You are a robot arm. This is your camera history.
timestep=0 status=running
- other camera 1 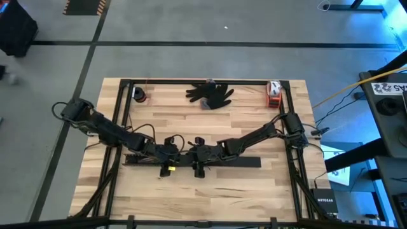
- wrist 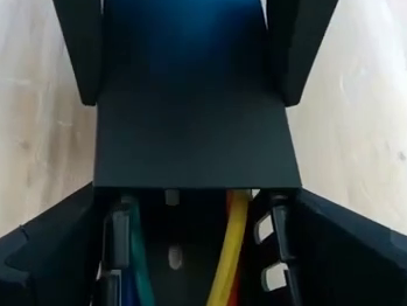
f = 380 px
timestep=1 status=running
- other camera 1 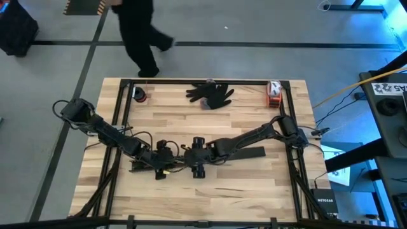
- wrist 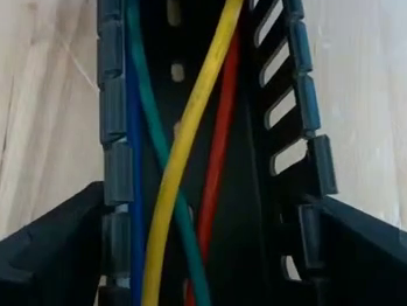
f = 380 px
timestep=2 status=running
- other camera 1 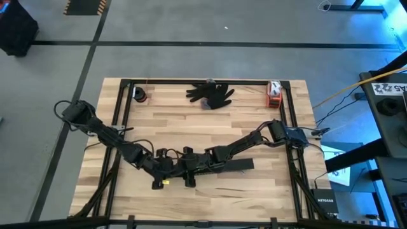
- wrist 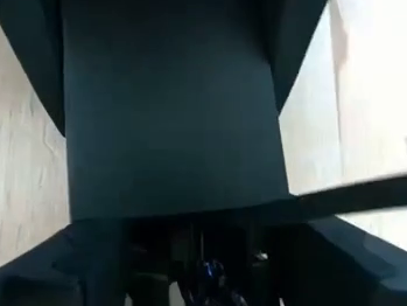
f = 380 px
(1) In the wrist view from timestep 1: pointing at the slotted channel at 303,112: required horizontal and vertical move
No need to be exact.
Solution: You'd go 3 centimeters to the right and 3 centimeters up.
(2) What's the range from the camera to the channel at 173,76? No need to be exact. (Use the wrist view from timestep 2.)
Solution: 8 centimeters or so.
